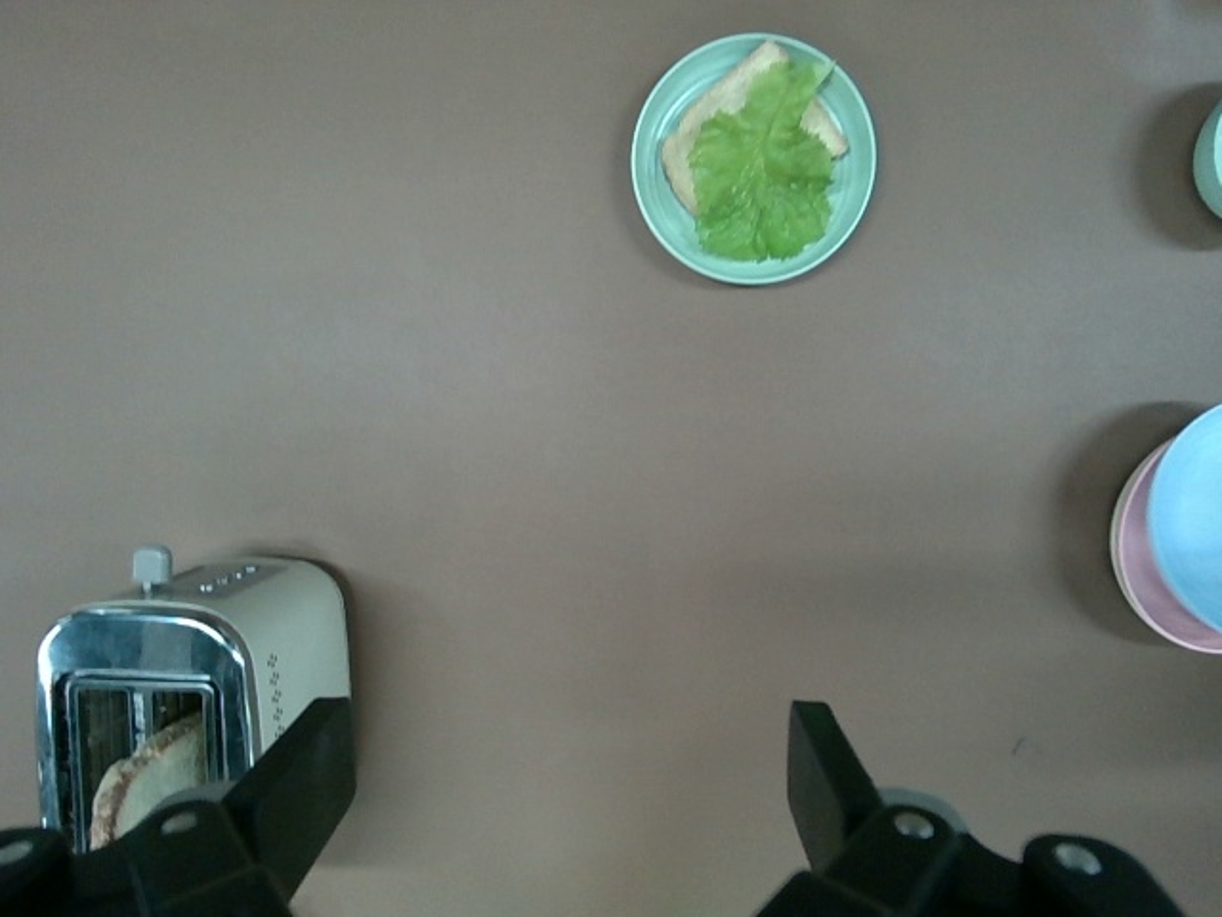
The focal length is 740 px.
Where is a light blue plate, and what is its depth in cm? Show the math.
Position in the image: (1186, 491)
Opposite edges: (1184, 430), (1184, 606)
Size in pixels = 606 − 430 = 176 px
Physical size ≈ 13.8 cm
Depth = focal length × physical size ÷ size in pixels = 740 × 13.8 ÷ 176 = 58.0 cm
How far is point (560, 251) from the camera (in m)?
0.636
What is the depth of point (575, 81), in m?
0.623
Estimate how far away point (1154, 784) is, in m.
0.657
